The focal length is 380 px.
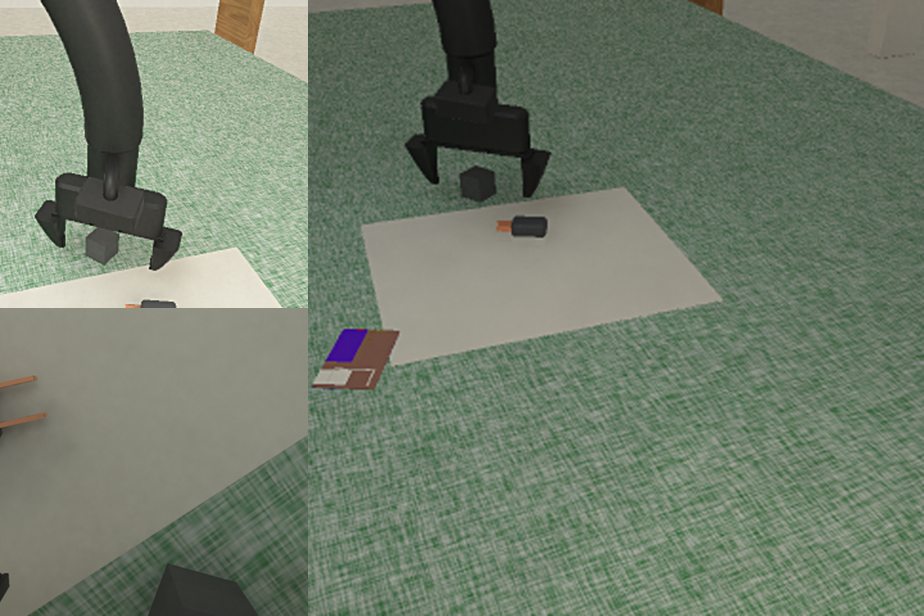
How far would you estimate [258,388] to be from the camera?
0.472 ft

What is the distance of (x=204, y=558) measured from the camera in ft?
0.51

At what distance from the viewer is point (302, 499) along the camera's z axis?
156 mm

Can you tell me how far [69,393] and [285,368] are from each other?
8.0 cm

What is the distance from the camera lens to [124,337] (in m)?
0.13

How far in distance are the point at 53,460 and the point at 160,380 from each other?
0.162 feet

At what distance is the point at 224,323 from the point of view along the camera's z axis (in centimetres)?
13.8

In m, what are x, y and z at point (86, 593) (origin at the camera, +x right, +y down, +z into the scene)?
(-0.028, 0.054, 0.152)

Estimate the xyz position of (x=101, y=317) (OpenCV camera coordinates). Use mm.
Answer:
(-18, -50, 131)

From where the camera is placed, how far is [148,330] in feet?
0.44

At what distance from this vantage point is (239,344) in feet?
0.46

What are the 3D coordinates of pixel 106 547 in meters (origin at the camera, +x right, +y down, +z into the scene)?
(-0.019, 0.034, 0.149)

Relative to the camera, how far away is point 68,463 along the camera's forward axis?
14.0 cm

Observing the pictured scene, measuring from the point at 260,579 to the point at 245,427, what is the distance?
6.4cm

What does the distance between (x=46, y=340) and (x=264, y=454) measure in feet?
0.30

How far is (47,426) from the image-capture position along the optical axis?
137 millimetres
